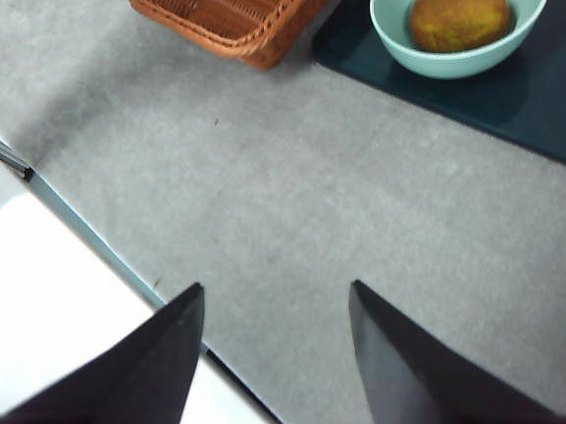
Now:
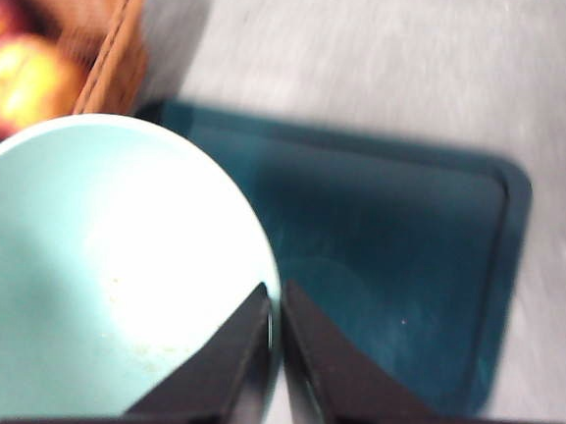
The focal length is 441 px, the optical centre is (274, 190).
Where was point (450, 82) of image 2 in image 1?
out of view
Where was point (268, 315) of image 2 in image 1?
on the gripper
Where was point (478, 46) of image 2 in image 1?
out of view
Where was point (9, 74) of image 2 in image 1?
out of view
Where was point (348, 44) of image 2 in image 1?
out of view
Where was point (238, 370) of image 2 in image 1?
on the gripper
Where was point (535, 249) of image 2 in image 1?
out of view
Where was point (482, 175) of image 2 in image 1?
out of view
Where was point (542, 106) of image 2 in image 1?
out of view
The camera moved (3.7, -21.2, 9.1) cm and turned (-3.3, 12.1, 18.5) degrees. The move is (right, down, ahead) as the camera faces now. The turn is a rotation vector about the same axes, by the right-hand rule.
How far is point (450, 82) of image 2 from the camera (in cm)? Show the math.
In image 1: out of view, so can't triangulate
Estimated depth ≈ 28.2 cm
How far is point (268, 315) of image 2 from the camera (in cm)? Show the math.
In image 1: it moves with the camera, so can't triangulate
Estimated depth ≈ 10.4 cm
